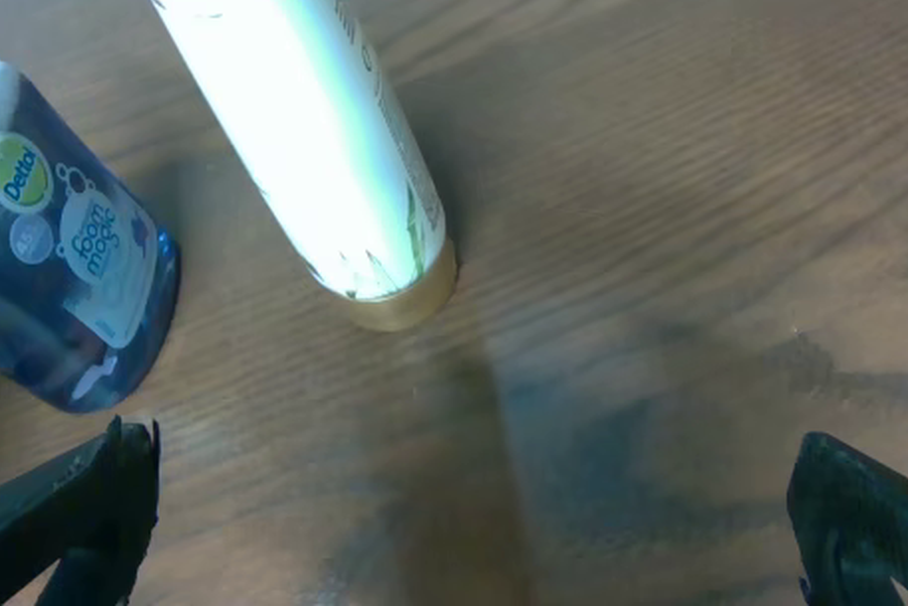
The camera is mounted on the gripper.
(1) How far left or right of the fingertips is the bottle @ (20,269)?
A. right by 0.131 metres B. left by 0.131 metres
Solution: B. left by 0.131 metres
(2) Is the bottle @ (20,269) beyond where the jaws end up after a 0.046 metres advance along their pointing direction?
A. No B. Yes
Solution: B. Yes
